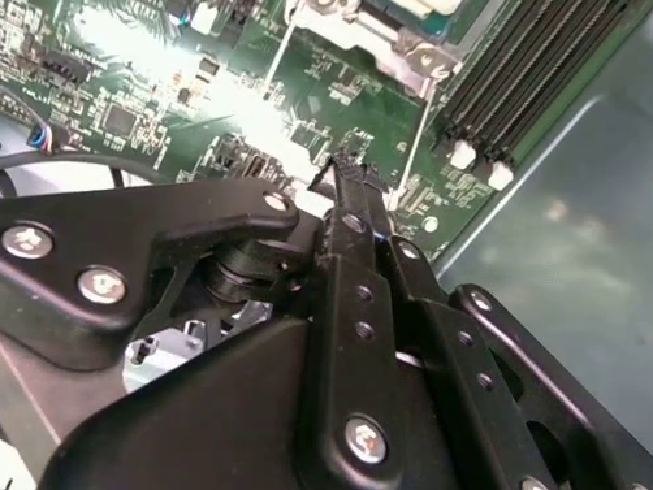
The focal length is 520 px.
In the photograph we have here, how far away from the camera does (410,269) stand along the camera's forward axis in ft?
0.396

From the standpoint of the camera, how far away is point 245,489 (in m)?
0.058

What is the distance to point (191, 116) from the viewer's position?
0.213 meters

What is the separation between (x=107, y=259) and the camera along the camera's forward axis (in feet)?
0.239

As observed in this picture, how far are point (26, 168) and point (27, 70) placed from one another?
2.17 inches

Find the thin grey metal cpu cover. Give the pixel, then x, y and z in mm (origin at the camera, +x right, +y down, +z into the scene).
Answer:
[373,25], at (18, -82, 189)

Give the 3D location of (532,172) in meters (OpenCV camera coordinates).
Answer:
(0.090, -0.032, 0.227)

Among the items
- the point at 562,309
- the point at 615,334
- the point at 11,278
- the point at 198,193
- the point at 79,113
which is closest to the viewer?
the point at 11,278

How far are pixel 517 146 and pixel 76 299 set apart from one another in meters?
0.203

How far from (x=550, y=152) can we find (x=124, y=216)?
19.3 cm

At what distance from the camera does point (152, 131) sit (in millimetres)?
216

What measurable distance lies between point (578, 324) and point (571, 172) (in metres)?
0.065

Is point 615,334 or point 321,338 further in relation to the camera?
point 615,334

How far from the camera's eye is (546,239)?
0.669 ft

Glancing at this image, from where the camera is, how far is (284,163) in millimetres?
228

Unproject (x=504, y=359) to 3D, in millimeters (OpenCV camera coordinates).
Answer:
(37, 23, 108)

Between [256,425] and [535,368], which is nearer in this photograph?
[256,425]

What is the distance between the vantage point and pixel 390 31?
0.628 feet
